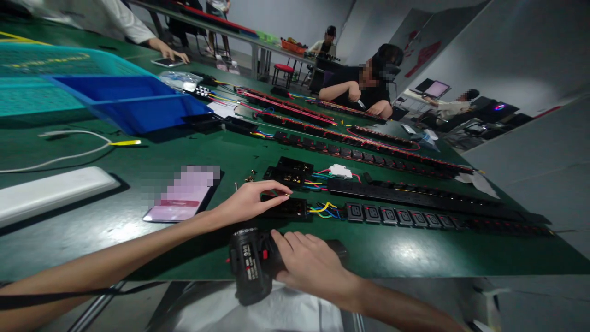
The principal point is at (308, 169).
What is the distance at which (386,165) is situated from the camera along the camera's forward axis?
0.621 meters

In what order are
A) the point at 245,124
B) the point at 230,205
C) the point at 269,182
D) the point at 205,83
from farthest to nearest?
the point at 205,83 > the point at 245,124 > the point at 269,182 > the point at 230,205

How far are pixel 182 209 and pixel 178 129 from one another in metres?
0.345

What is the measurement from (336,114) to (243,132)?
2.352 ft

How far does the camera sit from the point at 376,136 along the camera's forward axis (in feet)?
2.816

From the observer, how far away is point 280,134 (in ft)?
1.751

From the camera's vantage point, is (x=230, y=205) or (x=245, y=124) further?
(x=245, y=124)

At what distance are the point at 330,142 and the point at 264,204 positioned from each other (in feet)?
1.679

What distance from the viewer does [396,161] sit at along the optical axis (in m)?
0.646

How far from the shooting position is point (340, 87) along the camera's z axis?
89.4cm

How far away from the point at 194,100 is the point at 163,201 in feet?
1.353

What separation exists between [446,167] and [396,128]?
0.489 m

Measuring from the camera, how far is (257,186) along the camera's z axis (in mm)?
250

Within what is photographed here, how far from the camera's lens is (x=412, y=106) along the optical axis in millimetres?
4545

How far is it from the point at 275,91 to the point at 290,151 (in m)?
0.640

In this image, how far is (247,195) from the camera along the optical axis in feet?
0.778

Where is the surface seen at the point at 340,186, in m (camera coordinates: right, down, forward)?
(0.093, 0.067, 0.418)

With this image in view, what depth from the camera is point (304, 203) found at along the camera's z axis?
341mm

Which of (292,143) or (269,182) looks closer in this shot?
(269,182)

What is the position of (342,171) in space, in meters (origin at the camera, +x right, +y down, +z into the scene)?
(0.119, 0.010, 0.490)

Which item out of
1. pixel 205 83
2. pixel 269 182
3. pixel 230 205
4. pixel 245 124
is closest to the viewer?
pixel 230 205

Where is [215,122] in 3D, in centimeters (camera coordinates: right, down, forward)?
(-31.9, -21.3, 49.3)
